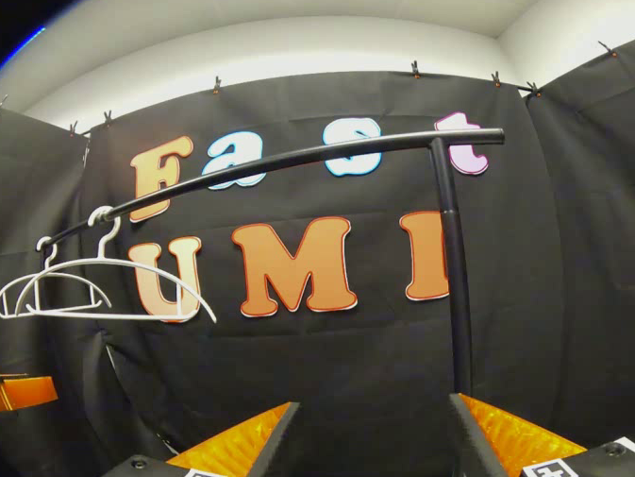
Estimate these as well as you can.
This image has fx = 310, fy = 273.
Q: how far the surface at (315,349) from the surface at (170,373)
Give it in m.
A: 0.595 meters
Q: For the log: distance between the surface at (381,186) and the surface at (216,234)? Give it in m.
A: 0.577 meters
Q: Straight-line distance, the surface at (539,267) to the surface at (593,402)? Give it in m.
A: 0.779 meters
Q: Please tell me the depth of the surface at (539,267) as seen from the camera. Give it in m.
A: 0.879 meters
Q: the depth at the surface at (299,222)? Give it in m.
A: 0.965 meters
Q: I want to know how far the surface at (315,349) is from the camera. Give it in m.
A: 0.906 meters
